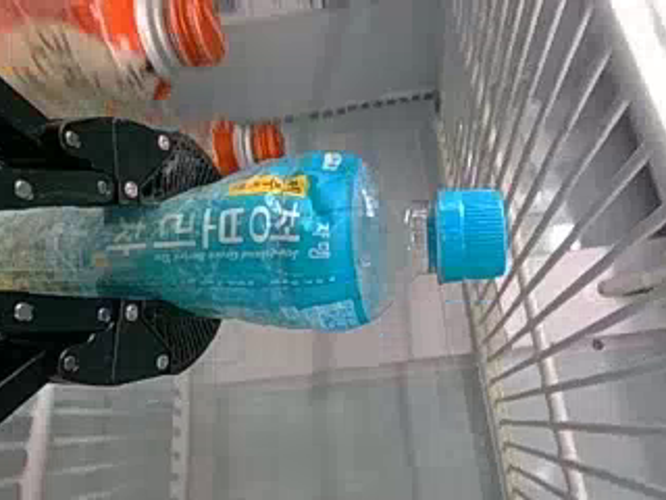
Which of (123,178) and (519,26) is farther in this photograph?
(519,26)

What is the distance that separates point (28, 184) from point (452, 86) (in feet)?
1.138

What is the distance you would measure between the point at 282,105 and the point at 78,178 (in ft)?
1.254

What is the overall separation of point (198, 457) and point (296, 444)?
93 millimetres

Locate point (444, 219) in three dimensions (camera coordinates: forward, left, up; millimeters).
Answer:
(136, -34, 9)

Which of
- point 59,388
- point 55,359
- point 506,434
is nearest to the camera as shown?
point 55,359

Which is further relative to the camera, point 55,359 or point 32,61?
point 32,61

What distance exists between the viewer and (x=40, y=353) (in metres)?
0.124

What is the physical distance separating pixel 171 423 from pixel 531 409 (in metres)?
0.315

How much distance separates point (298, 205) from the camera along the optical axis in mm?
126

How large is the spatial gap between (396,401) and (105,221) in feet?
1.069

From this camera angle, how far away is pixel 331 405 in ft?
1.384

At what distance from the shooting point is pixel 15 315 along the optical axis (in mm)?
110

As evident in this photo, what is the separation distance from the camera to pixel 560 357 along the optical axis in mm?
399

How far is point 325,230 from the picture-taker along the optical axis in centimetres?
12.3

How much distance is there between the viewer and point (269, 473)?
413 millimetres

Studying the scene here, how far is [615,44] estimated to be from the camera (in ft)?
0.344

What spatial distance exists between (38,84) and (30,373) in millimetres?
172

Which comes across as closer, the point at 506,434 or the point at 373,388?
the point at 506,434

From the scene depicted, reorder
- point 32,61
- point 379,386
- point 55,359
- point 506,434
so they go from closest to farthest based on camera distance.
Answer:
point 55,359 < point 32,61 < point 506,434 < point 379,386

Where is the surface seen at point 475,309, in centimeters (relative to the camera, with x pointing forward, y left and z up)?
(40.0, -12.9, -5.3)

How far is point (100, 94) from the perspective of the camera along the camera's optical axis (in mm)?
236

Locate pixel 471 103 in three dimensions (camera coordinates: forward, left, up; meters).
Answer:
(0.317, -0.099, 0.105)
